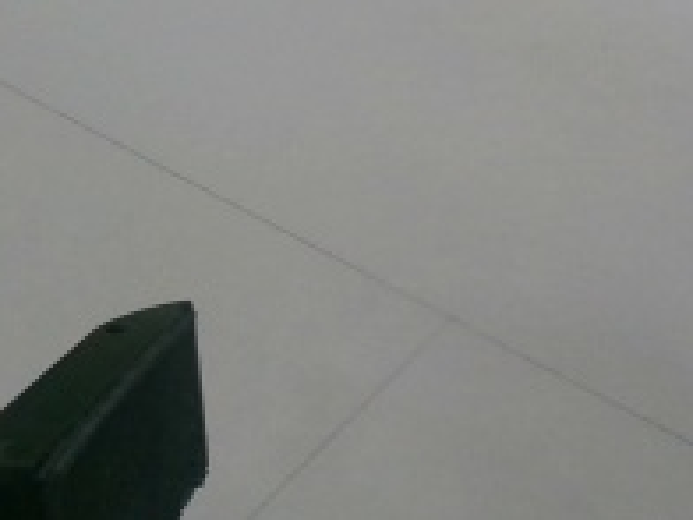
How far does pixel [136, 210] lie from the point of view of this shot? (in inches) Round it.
10 inches

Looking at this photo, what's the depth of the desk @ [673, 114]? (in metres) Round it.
0.24 metres

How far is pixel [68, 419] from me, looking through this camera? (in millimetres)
71 millimetres

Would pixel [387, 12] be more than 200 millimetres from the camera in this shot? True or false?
true

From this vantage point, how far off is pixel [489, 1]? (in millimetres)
313 millimetres

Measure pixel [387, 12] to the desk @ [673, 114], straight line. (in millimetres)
127 millimetres

